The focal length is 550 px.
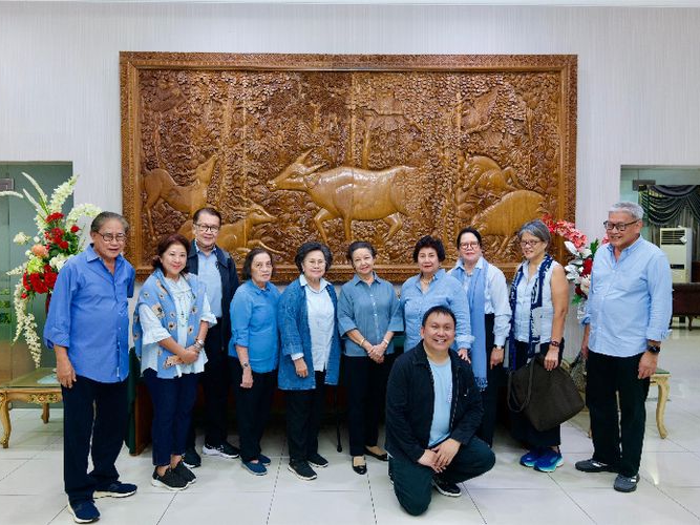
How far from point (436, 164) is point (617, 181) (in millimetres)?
1471

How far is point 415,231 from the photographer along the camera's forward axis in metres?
4.31

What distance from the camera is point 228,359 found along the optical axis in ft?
11.3

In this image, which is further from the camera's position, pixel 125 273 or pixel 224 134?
pixel 224 134

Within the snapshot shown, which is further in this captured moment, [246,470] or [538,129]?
[538,129]

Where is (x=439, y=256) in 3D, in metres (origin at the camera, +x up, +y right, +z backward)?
(0.03, 0.53, -3.26)

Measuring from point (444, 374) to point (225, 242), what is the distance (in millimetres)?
2127

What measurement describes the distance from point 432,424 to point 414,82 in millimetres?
2670

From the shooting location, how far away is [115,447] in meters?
2.88

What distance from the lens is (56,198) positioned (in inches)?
149

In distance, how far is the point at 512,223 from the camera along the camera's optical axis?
14.2ft

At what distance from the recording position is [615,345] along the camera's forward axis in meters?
3.04

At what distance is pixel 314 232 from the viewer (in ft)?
14.1

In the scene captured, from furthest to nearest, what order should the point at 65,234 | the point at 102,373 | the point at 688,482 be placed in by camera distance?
the point at 65,234
the point at 688,482
the point at 102,373

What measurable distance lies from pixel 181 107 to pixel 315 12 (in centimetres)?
127

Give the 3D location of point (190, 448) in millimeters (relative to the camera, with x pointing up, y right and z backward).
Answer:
(-1154, -988, -3386)

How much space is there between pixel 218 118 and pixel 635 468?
363cm

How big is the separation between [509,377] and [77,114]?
12.1 ft

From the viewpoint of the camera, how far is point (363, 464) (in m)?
3.25

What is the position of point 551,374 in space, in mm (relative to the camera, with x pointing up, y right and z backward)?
(-662, 1193, -3261)

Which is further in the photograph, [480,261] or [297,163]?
[297,163]

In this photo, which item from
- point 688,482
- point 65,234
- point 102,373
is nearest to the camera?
point 102,373

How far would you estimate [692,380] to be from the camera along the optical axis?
5.53 m
